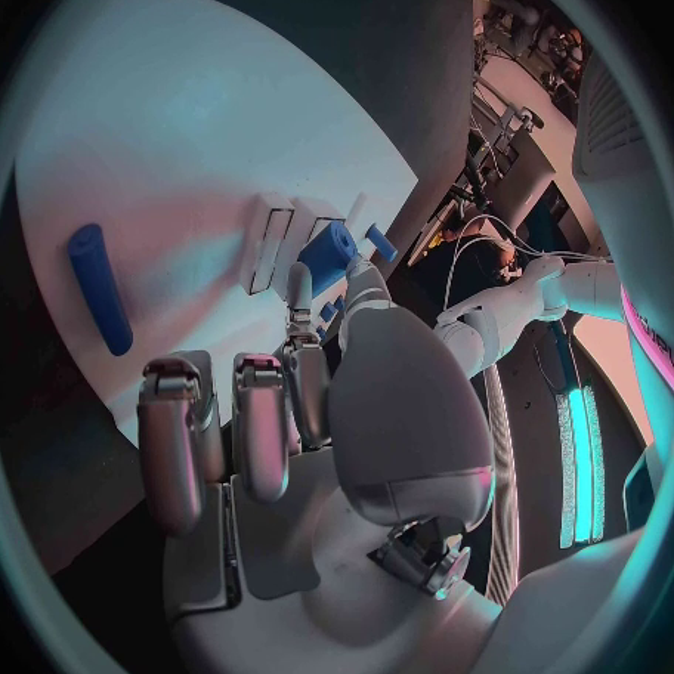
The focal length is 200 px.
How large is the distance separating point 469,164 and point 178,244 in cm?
85.7

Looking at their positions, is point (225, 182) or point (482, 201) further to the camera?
point (482, 201)

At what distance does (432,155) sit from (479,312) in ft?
0.752

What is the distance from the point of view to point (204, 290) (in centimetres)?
10.7

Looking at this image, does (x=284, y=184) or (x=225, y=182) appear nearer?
(x=225, y=182)

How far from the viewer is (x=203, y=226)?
0.263 ft

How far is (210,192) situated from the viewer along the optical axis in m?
0.072

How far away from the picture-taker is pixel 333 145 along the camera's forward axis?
10.8cm

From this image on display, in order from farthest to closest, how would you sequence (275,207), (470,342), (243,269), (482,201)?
(482,201) → (470,342) → (243,269) → (275,207)

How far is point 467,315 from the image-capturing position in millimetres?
318

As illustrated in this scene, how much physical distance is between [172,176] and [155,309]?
0.198 feet

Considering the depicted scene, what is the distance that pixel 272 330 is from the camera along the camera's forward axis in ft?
0.756

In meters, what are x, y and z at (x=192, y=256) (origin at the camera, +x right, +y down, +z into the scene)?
(-0.076, -0.034, 0.085)

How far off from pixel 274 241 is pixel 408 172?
221 mm

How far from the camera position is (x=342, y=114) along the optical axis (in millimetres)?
94

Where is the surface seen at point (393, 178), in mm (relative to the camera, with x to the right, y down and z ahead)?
(69, -152, 204)

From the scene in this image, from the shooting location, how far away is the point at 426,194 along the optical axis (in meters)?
0.370

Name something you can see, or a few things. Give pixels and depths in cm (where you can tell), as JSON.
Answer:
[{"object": "blue cylinder", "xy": [99, 286]}, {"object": "board", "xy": [175, 144]}, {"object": "small white block", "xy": [265, 241], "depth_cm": 10.7}]
